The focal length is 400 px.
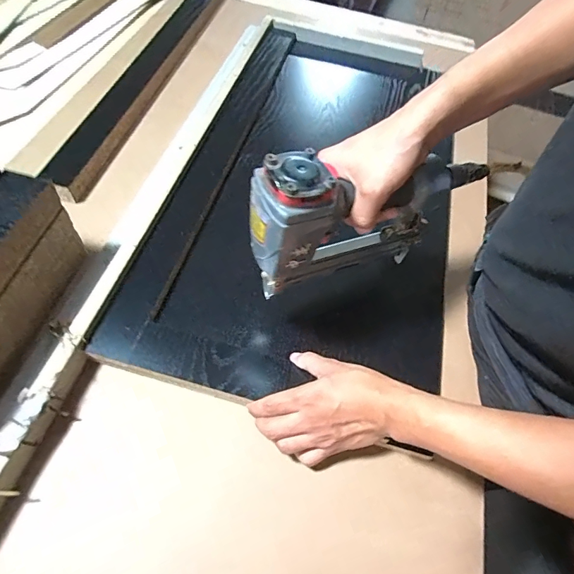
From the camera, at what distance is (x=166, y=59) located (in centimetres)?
76.1

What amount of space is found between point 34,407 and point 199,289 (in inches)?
8.55

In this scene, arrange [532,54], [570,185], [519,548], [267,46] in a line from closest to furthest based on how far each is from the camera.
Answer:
1. [570,185]
2. [532,54]
3. [267,46]
4. [519,548]

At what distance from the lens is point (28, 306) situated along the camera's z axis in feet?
1.504

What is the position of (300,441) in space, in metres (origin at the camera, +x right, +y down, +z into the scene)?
(0.014, 0.155, 0.402)

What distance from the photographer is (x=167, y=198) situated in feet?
1.851

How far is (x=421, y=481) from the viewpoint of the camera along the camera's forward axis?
0.430 m

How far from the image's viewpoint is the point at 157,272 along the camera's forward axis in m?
0.515

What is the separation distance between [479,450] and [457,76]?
30.2 centimetres

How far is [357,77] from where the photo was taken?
80.0 centimetres

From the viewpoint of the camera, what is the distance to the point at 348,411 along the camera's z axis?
392mm

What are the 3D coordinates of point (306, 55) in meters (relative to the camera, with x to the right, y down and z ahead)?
(0.040, -0.476, 0.824)

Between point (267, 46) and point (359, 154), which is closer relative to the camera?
point (359, 154)

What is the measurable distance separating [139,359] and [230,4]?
87.4 centimetres

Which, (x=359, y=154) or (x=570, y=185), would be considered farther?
(x=359, y=154)

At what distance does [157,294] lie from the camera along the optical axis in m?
0.502

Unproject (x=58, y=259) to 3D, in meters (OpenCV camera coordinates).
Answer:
(-0.280, -0.034, 0.491)

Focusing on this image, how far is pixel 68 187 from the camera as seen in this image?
0.579m

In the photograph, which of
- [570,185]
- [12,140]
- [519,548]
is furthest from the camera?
[519,548]

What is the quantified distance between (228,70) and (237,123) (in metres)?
0.144

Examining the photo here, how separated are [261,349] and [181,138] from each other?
0.386 m

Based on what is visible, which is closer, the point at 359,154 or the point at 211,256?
the point at 359,154

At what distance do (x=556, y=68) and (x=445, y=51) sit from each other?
2.230 ft
